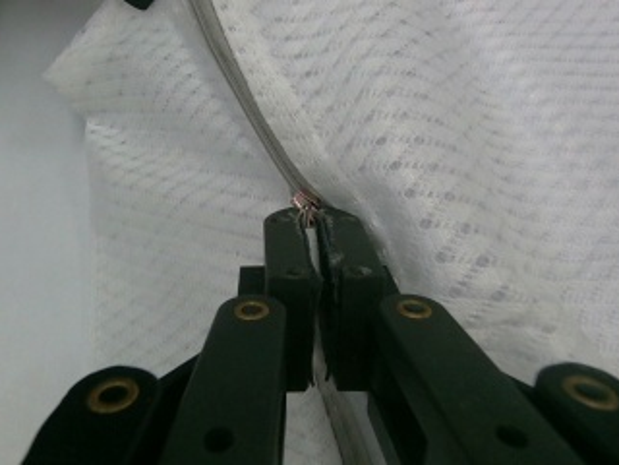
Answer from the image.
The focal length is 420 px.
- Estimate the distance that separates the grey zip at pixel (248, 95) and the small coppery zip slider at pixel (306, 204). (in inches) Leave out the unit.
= 1.3
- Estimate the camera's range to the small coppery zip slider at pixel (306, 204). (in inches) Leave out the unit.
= 4.2
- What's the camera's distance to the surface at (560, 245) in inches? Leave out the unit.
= 4.8
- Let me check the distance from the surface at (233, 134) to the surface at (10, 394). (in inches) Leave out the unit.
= 4.4
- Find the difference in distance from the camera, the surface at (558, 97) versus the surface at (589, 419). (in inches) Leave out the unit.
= 3.5
